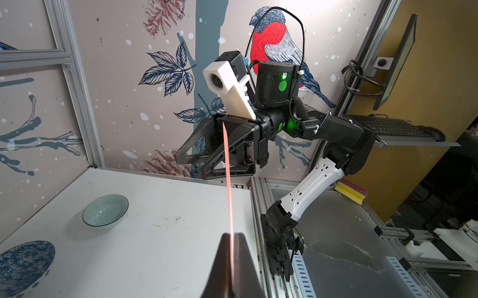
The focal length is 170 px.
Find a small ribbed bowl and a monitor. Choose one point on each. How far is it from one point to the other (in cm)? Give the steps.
Small ribbed bowl: at (103, 213), depth ≈ 53.7 cm
Monitor: at (407, 40), depth ≈ 44.8 cm
Offset in the image plane ≈ 100.0 cm
Depth offset = 53.7 - 44.8 = 8.9 cm
Straight-line distance = √(offset in the image plane² + depth offset²) = √(100.0² + 8.9²) = 100.4 cm
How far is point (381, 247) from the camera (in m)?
0.640
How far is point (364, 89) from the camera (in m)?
0.647
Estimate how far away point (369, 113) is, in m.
0.721
